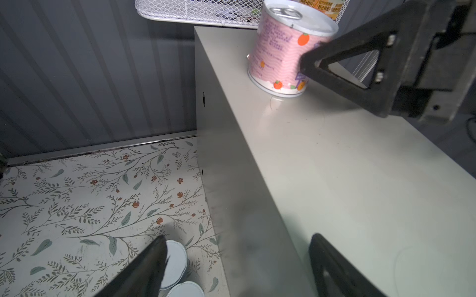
Operator: tcp to the pink can located at (285, 51) along the approach axis, how far
Answer in centimetres.
Robot: Looks like 11.4 cm.
Operator: What planar move lines the claw up with the pink can located at (285, 51), no forward motion in centimetres?
Robot: Correction is 4.6 cm right and 9.4 cm up.
